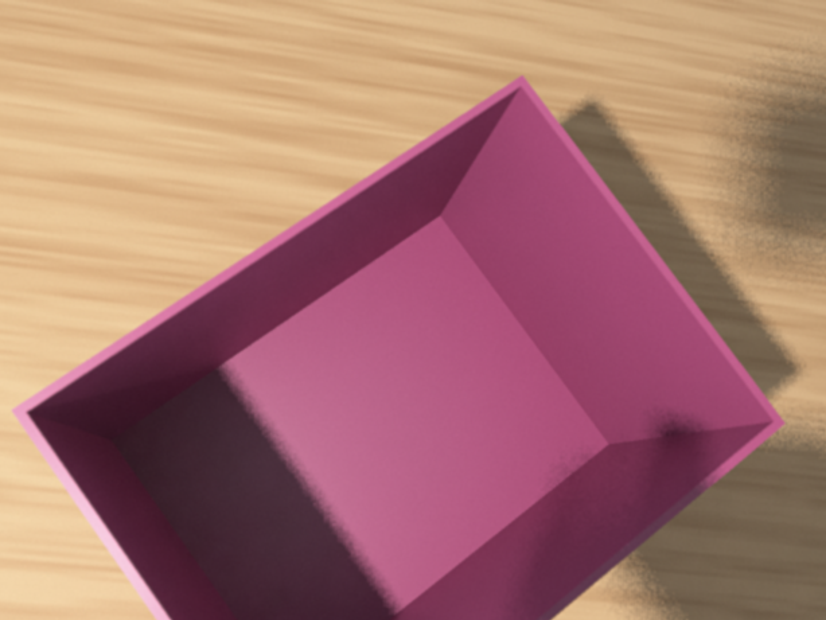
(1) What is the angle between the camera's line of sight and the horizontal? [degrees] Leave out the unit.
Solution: 76
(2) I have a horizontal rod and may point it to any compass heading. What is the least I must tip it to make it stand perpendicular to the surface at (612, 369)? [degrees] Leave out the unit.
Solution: 0
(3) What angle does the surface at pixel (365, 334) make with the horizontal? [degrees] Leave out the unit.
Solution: 0
